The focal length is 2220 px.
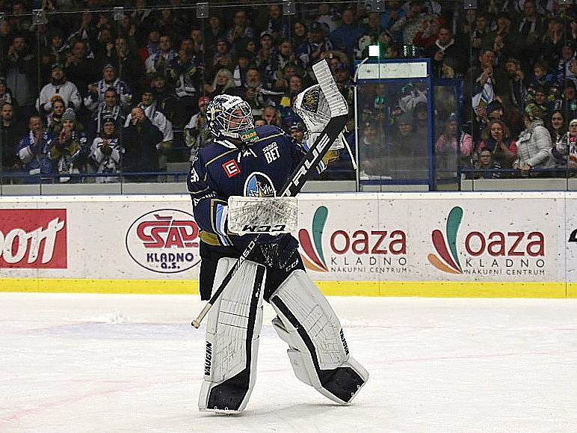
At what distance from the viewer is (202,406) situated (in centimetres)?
895

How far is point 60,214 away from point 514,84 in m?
3.95

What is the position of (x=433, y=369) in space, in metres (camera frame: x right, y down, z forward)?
(0.73, 0.77, 11.21)

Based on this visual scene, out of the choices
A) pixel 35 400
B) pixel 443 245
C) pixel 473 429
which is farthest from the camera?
pixel 443 245

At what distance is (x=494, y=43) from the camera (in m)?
18.0

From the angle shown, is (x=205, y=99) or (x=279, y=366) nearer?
(x=279, y=366)

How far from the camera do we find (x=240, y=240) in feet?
29.4

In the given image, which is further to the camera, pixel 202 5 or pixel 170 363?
pixel 202 5

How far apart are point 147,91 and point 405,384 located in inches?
364

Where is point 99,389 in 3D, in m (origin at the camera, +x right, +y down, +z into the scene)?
(-0.89, 0.81, 10.48)

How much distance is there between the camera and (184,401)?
9773mm

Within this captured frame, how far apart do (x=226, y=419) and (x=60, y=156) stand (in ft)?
35.9

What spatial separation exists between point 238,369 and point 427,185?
8.83 meters

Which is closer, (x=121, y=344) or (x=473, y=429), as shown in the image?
(x=473, y=429)

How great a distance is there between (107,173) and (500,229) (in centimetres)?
391

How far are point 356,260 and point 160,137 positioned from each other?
8.60 feet

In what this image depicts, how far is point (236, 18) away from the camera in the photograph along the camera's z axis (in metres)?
18.9

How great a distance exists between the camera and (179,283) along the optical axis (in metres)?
18.0

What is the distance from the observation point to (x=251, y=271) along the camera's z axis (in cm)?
901

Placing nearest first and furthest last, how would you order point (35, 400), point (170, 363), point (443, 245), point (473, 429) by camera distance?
1. point (473, 429)
2. point (35, 400)
3. point (170, 363)
4. point (443, 245)

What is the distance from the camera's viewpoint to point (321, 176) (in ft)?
60.0

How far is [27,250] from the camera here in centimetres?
1867

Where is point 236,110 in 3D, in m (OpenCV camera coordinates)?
(-0.21, -0.43, 9.07)
